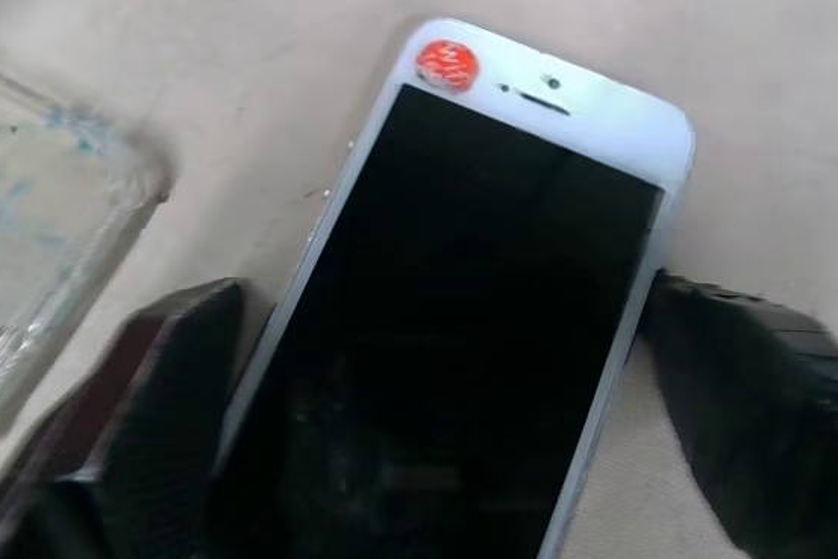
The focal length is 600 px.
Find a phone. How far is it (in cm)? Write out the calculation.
Pixel: (470, 346)
Edge pixels: (279, 304), (602, 417)
Size in pixels = sqrt((602 - 279)**2 + (417 - 304)**2) = 342 px
Actual size ~ 5.3 cm
Depth = focal length * actual size / size in pixels = 600 * 5.3 / 342 = 9.3 cm
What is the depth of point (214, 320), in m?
0.09
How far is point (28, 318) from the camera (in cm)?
9.8
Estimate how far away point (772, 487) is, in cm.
6.7
